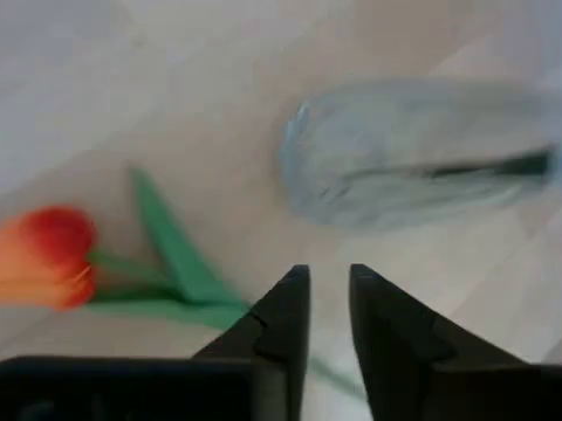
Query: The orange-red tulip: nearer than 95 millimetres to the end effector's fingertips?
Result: Nope
